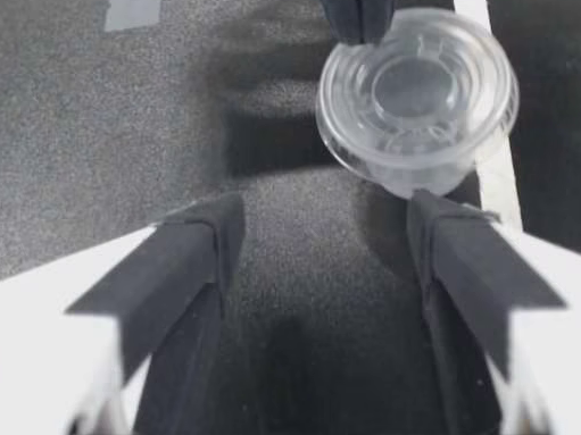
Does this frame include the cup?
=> Yes
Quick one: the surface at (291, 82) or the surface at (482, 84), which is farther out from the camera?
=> The surface at (291, 82)
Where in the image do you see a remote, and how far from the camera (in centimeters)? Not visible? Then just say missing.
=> missing
